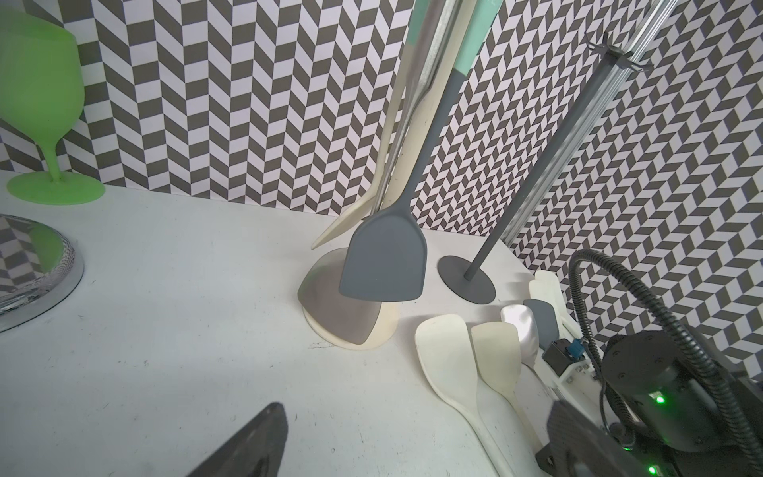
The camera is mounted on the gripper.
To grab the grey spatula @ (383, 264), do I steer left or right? Left, judging by the image.
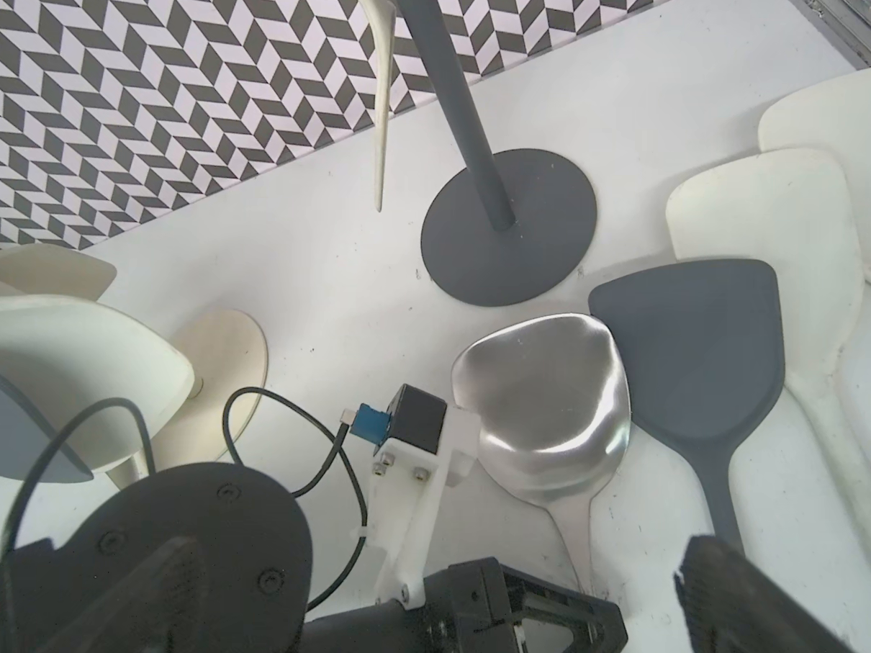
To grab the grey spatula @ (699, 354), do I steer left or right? Right, judging by the image.
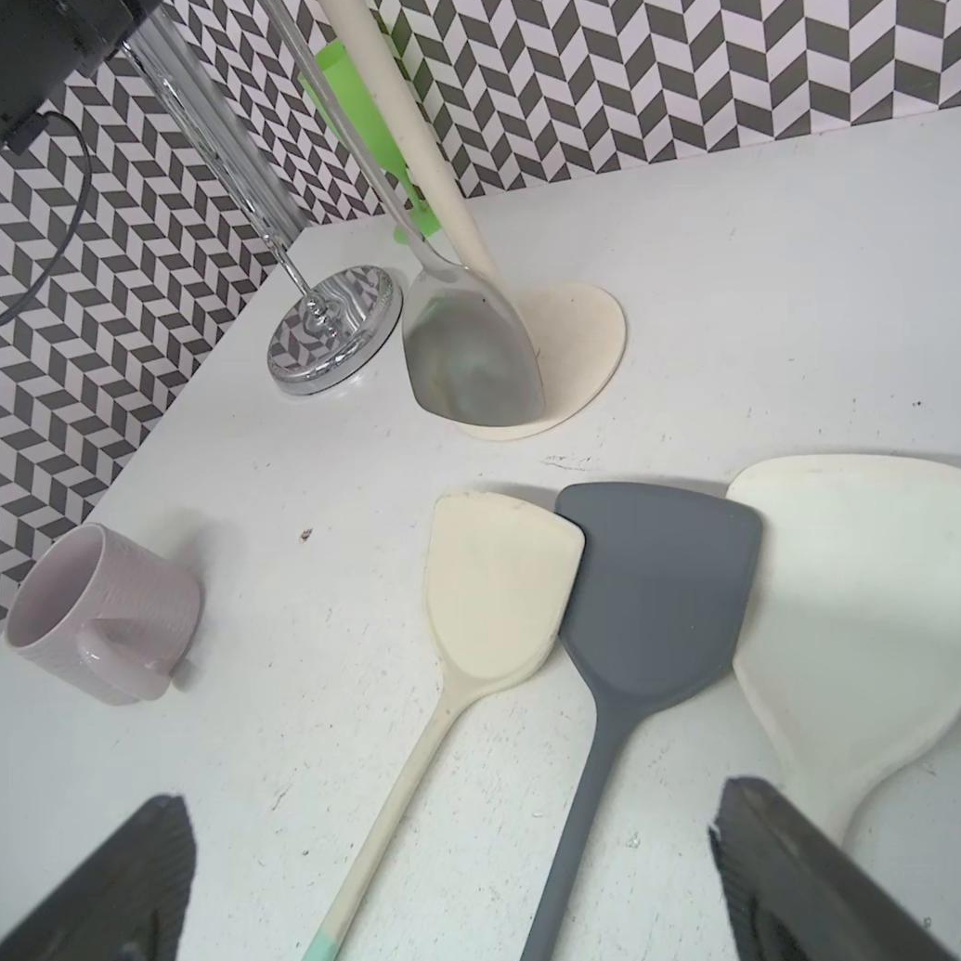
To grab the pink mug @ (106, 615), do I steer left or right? Left, judging by the image.
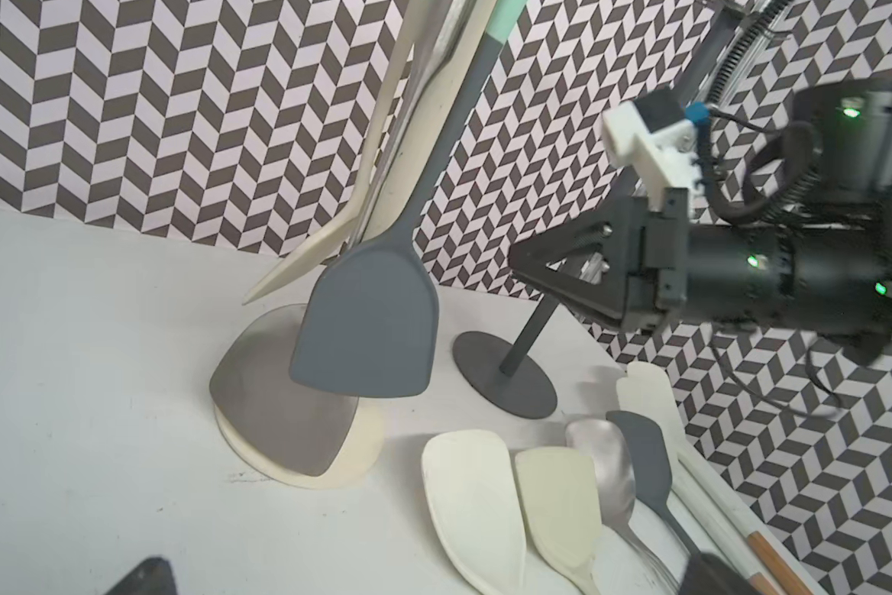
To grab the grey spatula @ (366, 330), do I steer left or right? Left, judging by the image.
